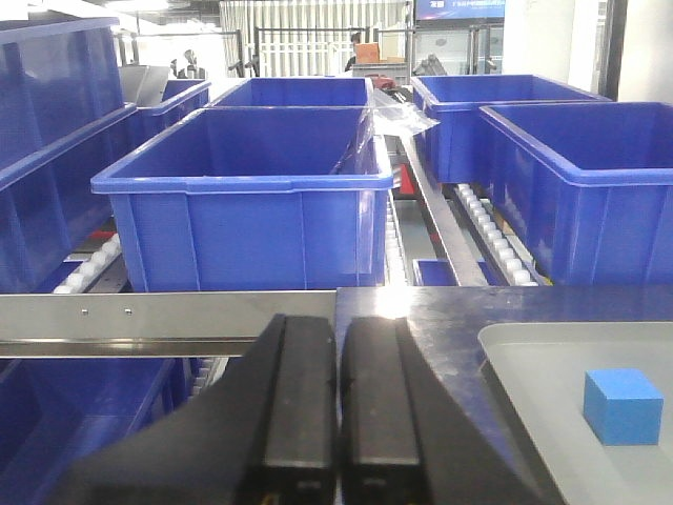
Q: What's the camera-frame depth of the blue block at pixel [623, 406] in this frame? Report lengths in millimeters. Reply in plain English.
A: 329 mm from the camera.
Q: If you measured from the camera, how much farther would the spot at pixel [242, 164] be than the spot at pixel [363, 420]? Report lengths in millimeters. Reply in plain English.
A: Approximately 952 mm.
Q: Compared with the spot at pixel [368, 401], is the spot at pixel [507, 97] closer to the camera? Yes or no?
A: no
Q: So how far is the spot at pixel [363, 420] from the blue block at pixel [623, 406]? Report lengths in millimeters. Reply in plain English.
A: Close to 318 mm.
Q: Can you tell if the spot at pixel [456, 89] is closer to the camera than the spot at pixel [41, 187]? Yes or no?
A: no
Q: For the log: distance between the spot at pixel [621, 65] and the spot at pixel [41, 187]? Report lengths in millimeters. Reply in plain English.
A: I'd say 1271 mm.
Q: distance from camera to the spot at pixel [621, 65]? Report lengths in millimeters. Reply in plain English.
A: It's 1260 mm away.
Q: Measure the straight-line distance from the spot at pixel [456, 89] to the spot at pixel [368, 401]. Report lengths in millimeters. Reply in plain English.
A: 1385 mm
